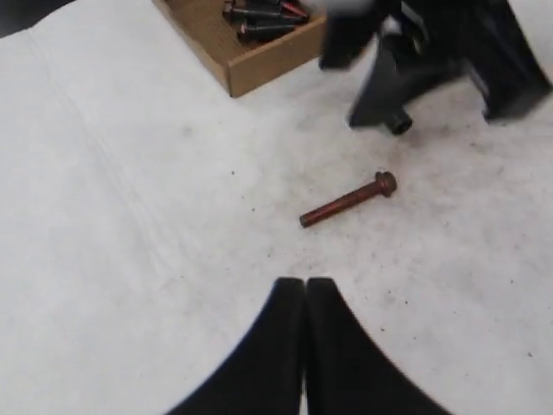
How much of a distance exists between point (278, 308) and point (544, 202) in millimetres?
320

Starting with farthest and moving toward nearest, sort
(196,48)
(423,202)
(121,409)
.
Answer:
1. (196,48)
2. (423,202)
3. (121,409)

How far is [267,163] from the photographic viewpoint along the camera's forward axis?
0.383 meters

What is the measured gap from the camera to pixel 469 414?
11.58 inches

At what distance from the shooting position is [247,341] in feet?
0.289

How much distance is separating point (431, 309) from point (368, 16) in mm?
189

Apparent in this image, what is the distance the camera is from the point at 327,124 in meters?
0.398

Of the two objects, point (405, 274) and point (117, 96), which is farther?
point (117, 96)

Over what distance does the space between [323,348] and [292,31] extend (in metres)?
0.393

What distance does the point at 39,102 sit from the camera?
0.422 meters

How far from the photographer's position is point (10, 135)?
1.333 ft

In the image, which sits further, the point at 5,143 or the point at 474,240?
the point at 5,143

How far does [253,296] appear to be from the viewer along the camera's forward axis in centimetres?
33.4

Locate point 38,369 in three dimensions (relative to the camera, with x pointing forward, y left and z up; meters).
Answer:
(0.319, 0.143, -0.097)

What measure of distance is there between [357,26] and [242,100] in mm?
191

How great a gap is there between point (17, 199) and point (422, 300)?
0.294m

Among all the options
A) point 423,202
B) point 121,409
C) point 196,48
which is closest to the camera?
point 121,409

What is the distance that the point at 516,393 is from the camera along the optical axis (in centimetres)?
29.8

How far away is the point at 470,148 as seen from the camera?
1.251 feet

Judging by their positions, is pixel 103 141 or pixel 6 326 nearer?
pixel 6 326

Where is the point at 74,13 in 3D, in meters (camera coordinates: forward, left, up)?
(0.472, 0.189, 0.182)

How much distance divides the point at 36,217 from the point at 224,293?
150 millimetres

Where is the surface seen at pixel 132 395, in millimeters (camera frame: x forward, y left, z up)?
(309, 84, -109)
